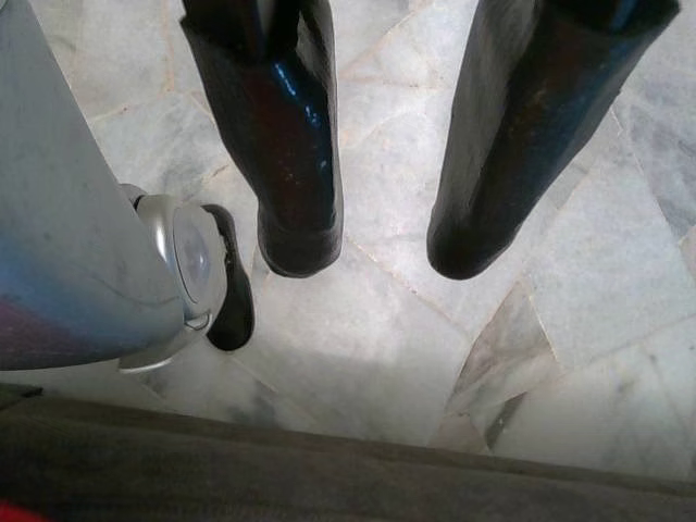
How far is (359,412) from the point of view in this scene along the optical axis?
23.66 inches

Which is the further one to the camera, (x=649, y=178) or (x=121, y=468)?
(x=649, y=178)

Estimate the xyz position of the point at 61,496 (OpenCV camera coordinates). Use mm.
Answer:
(-152, 122, 224)

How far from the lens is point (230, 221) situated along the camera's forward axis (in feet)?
1.827

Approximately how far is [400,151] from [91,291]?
0.493 meters

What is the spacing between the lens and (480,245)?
8.6cm

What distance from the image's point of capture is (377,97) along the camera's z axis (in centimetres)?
60.7

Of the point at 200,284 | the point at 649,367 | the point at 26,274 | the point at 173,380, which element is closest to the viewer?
the point at 26,274

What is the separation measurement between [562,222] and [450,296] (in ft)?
0.695

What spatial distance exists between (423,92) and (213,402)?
523 mm

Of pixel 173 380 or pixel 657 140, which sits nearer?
pixel 173 380

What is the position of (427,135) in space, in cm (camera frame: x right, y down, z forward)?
(11.2, -18.8, 61.9)

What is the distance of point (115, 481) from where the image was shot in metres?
0.243

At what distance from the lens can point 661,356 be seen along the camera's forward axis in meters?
0.681

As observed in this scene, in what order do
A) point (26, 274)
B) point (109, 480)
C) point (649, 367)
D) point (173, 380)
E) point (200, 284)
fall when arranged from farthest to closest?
1. point (649, 367)
2. point (173, 380)
3. point (200, 284)
4. point (109, 480)
5. point (26, 274)

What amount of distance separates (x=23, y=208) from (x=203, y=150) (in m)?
0.448

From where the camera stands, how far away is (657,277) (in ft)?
2.234

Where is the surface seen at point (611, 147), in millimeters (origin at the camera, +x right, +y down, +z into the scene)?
(412, -186, 670)

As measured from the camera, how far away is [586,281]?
657 mm

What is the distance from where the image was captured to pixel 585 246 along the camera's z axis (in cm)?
65.7

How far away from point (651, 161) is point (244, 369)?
708 millimetres

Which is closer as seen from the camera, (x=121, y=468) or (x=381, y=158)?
(x=121, y=468)

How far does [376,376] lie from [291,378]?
119 millimetres
